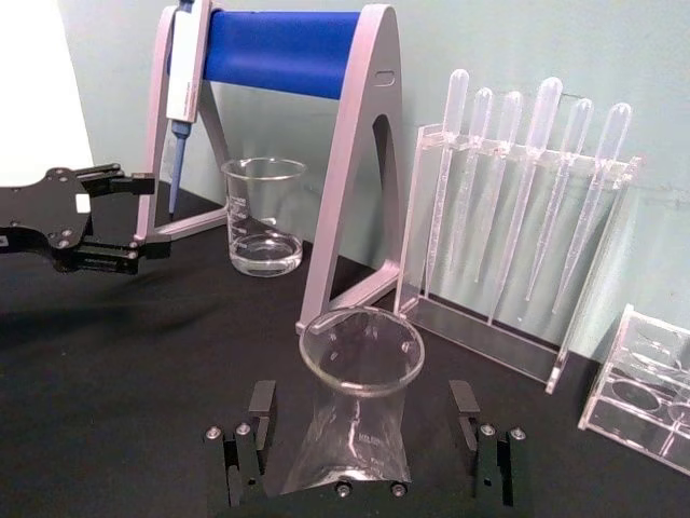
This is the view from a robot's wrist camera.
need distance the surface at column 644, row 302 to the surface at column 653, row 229 6.3 centimetres
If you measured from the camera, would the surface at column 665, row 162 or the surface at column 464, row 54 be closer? the surface at column 665, row 162
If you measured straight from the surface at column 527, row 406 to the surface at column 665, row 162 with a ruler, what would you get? 20.8 centimetres
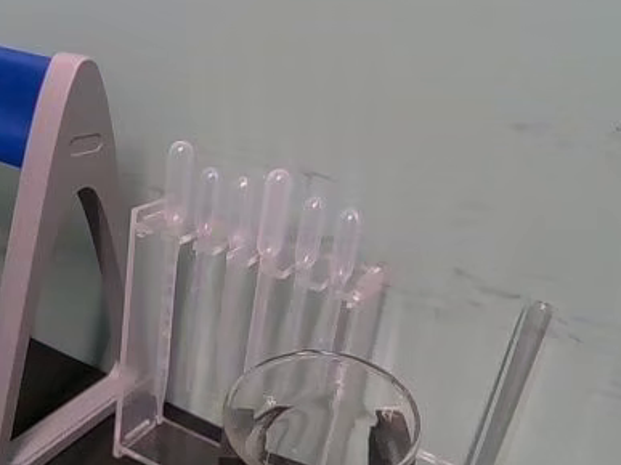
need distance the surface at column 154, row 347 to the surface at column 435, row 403 19.9 centimetres
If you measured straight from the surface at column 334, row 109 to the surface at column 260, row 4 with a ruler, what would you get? 8.1 centimetres
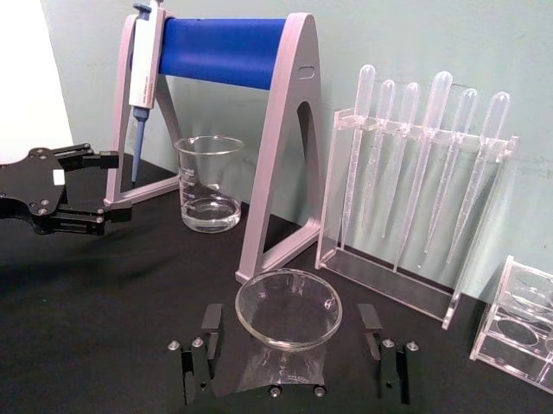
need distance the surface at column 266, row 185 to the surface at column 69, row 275 24.4 centimetres
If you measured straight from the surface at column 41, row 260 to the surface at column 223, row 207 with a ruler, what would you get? 22.6 centimetres
